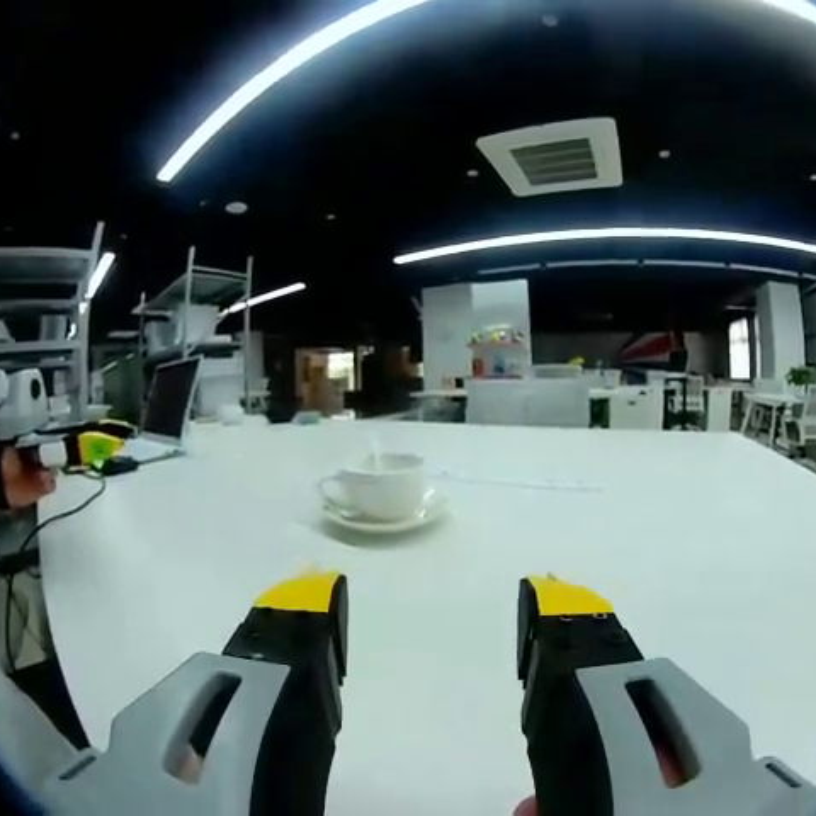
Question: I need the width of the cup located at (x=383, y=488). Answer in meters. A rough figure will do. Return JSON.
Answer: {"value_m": 0.12}

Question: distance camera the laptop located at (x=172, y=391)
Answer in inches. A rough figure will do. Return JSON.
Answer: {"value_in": 32}

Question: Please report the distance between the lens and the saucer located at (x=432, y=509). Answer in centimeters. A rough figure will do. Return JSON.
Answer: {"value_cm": 42}

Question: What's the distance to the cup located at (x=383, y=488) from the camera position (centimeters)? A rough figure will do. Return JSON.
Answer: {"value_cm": 36}

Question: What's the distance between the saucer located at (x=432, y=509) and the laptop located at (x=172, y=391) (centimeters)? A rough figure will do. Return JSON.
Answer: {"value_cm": 84}

